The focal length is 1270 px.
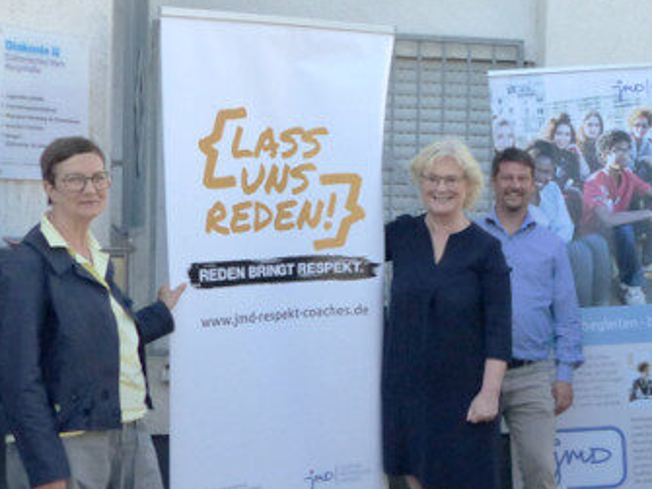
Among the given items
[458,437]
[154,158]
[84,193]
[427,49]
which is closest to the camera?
[84,193]

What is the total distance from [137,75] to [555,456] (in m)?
2.64

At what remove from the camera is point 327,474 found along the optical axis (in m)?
5.04

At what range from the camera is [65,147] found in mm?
4140

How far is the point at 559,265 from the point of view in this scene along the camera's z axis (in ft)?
18.6

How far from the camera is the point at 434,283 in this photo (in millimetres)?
4959

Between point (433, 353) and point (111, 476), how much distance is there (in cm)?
137

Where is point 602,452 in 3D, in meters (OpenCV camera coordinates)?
(1.35, 1.01, 6.11)

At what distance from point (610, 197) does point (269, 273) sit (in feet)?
6.60

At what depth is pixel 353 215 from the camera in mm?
5147

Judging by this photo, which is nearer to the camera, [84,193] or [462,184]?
[84,193]

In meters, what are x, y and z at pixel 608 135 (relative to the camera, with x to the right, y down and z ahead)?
(1.35, -0.52, 6.07)

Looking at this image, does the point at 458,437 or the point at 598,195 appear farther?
the point at 598,195

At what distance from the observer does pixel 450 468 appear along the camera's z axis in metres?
4.89

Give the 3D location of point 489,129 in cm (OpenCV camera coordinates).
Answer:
(94, -66, 730)

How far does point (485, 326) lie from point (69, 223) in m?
1.70

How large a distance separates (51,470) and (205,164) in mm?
1348

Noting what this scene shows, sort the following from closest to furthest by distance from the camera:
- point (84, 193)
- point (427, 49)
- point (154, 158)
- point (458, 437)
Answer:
point (84, 193)
point (458, 437)
point (154, 158)
point (427, 49)

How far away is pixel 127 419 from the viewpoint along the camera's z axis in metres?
4.22

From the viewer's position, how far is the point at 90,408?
406 centimetres

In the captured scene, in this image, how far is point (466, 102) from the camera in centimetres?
724

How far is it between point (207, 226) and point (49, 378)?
949mm

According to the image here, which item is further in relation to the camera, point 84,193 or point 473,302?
point 473,302
